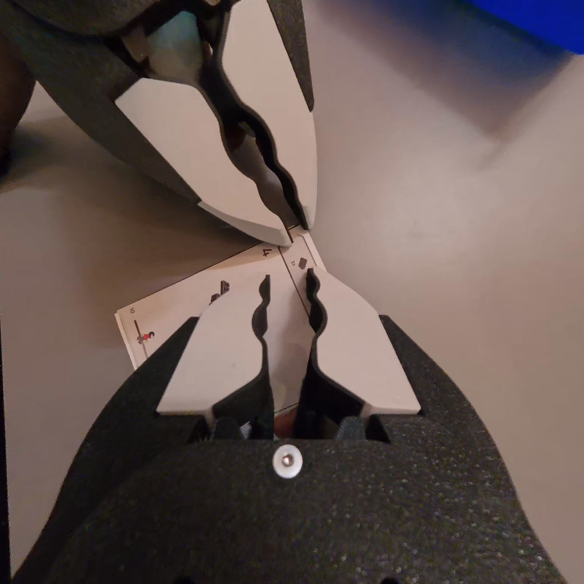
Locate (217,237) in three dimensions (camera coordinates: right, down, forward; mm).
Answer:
(-47, -34, 154)

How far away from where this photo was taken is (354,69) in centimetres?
15.9

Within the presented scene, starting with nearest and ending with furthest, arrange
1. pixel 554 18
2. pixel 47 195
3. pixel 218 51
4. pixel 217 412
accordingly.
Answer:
pixel 217 412, pixel 218 51, pixel 554 18, pixel 47 195

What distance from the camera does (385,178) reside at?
14.9 centimetres

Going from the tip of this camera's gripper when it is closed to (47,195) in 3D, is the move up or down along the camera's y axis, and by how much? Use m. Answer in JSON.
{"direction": "up", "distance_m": 0.057}

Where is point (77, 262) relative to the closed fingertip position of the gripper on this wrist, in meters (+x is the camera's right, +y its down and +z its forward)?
(-0.139, -0.010, 0.017)

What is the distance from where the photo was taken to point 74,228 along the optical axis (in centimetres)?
16.3

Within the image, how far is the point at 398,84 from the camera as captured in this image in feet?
0.509

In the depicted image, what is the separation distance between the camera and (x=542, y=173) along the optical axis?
14.1cm

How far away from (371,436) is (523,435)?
121mm

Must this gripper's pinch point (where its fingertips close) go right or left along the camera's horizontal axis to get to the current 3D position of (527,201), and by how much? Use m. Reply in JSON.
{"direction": "right", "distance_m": 0.136}

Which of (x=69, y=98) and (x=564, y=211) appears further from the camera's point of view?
(x=564, y=211)

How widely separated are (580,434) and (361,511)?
0.160 m

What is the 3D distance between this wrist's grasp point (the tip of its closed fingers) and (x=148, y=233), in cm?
9.7

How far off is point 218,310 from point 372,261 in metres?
0.093

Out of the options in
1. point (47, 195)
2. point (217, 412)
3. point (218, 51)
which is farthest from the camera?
point (47, 195)

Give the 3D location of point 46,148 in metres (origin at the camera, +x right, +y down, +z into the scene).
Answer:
(-0.172, -0.101, 0.172)

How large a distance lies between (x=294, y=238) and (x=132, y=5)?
0.344 ft

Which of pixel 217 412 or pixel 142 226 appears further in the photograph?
pixel 142 226

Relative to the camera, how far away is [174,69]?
3.91 inches

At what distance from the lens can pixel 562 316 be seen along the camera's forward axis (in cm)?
13.1

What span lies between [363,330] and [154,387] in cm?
6.8

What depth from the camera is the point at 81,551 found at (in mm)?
39

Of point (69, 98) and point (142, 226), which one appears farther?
point (142, 226)

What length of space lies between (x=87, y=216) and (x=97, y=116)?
108 mm

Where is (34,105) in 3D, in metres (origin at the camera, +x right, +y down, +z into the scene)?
(-0.187, -0.135, 0.178)

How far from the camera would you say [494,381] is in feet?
0.428
